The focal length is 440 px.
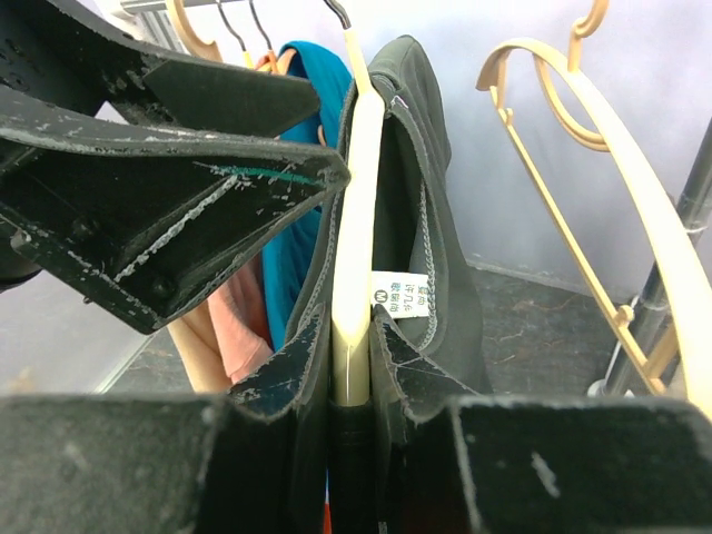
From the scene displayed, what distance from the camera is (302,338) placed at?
11.1 cm

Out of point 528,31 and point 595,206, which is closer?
point 528,31

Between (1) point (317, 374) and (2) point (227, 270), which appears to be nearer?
(1) point (317, 374)

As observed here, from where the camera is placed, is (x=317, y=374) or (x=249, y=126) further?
(x=249, y=126)

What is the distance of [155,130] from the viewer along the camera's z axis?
0.392 ft

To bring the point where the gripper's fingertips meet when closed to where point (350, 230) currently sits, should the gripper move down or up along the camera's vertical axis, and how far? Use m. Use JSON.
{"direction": "up", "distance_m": 0.028}

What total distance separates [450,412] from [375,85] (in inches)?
6.55

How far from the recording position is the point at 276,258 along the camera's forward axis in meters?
0.310

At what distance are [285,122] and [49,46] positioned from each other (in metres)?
0.092

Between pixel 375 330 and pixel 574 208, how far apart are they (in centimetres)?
57.6

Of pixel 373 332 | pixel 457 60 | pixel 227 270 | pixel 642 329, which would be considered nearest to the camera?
pixel 373 332

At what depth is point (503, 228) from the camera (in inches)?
27.23

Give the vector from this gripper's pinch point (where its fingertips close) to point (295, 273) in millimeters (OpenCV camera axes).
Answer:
(-44, -13, 178)

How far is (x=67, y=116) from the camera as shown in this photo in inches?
4.40

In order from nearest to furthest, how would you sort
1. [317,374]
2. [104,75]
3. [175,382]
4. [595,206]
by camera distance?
1. [317,374]
2. [104,75]
3. [595,206]
4. [175,382]

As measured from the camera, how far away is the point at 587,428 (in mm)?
33

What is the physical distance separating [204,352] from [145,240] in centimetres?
20.7

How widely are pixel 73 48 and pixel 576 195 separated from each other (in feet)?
1.910

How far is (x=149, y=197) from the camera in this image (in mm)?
128

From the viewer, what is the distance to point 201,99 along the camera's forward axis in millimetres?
184

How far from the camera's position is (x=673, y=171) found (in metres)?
0.500

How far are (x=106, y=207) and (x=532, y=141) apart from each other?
543 mm

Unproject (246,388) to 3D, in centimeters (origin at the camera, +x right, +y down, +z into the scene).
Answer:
(-2.0, 2.2, 7.9)

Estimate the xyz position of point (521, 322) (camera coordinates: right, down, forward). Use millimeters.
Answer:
(262, 85, 687)

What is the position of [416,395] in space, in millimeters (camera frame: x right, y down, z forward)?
(11, 22, 75)

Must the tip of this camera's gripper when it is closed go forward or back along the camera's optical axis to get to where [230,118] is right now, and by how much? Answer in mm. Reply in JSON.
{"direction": "forward", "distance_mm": 42}

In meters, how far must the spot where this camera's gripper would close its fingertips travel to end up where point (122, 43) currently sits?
0.138
